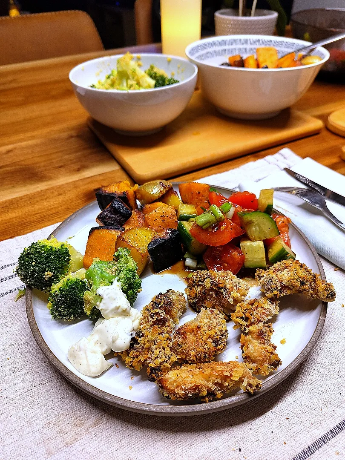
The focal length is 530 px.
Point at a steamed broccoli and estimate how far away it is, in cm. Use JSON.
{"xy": [107, 277], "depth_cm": 47.9}
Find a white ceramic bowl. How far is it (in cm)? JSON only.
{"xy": [251, 81], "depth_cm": 73.6}
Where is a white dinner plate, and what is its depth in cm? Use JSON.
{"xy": [136, 384], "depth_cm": 42.5}
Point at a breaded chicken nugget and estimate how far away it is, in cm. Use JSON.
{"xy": [207, 380], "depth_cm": 40.7}
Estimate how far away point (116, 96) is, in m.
0.683
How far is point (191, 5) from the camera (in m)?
0.918
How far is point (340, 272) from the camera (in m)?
0.551
